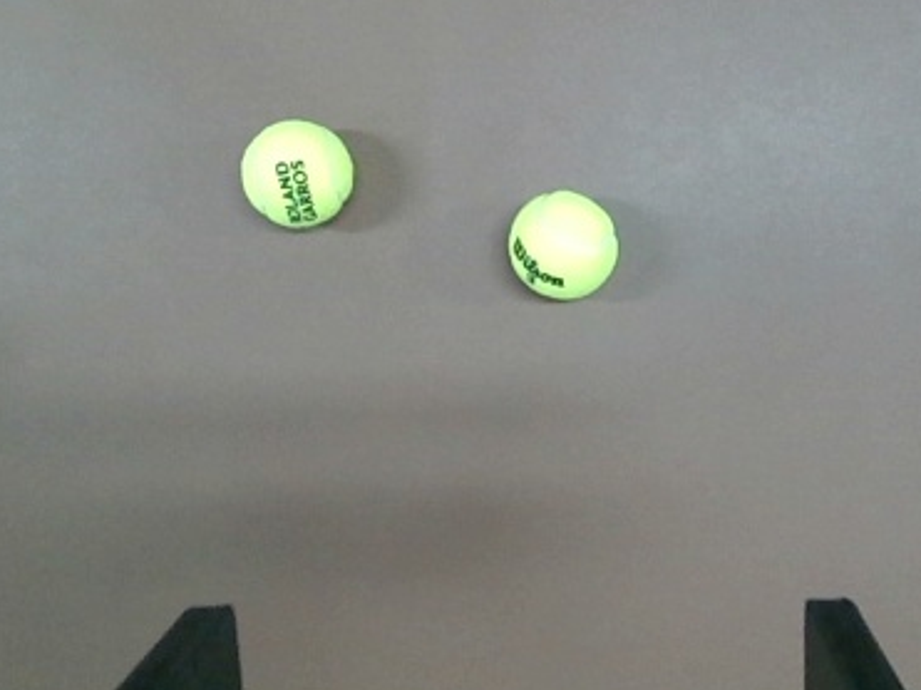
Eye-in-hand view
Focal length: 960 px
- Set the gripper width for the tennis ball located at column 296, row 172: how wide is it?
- Roughly 6.5 centimetres
